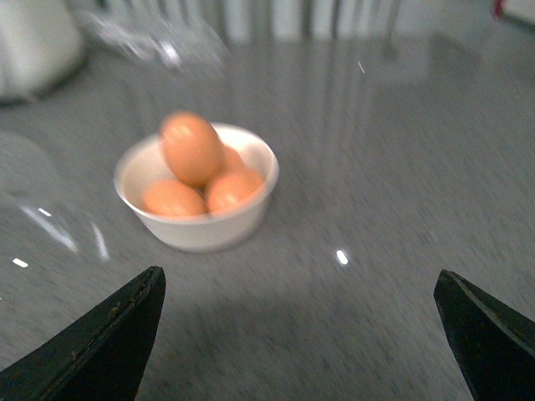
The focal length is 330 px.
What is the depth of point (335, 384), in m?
0.181
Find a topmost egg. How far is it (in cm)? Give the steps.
Pixel: (192, 146)
Endpoints: (166, 162), (217, 133)
Apparent size = sqrt((217 - 166)^2 + (162 - 133)^2) = 59 px
Actual size: about 4.0 cm
Distance = focal length * actual size / apparent size = 330 * 4.0 / 59 = 22.4 cm
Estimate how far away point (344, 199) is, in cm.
29.6
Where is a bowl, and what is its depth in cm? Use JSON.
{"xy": [142, 166], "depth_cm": 26.6}
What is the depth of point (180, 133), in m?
0.226
